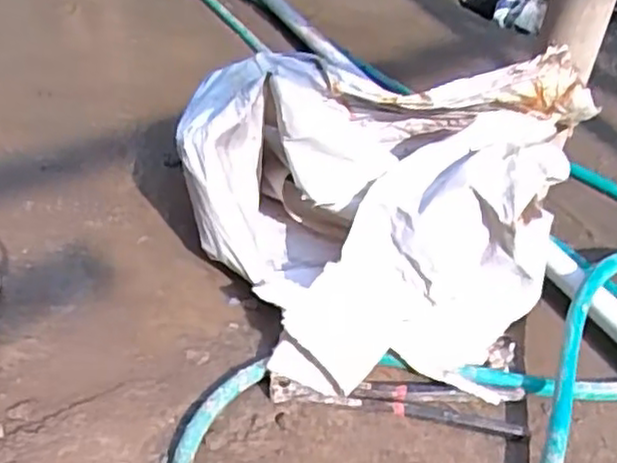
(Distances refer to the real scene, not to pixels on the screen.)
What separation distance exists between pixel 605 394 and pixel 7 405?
0.59 metres

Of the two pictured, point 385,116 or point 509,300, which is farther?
point 385,116

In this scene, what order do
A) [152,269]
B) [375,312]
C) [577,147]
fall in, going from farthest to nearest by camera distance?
1. [577,147]
2. [152,269]
3. [375,312]

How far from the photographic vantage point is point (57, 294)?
2.657ft

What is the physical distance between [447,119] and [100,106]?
0.65 meters

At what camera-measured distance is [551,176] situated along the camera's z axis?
71.6cm

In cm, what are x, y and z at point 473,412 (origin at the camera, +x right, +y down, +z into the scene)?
(16.0, 17.6, 70.6)

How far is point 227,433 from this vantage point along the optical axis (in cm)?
68.2

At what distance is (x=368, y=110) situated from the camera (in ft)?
2.88

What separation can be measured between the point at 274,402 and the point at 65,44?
927 mm

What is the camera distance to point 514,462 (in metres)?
0.67

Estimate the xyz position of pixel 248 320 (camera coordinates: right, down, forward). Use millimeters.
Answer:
(-67, 99, 797)

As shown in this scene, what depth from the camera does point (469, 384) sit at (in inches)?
28.31

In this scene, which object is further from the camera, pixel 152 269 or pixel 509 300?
pixel 152 269

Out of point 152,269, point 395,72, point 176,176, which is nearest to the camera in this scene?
point 152,269

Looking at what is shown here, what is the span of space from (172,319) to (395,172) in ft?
0.98

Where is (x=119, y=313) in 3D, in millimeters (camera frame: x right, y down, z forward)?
(-210, 91, 793)

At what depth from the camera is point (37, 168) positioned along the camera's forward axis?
1017 millimetres

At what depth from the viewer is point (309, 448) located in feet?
2.21

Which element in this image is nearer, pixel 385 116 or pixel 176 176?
pixel 385 116

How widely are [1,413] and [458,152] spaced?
53.0cm

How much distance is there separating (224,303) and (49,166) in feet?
1.25

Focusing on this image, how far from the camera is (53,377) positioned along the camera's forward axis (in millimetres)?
724
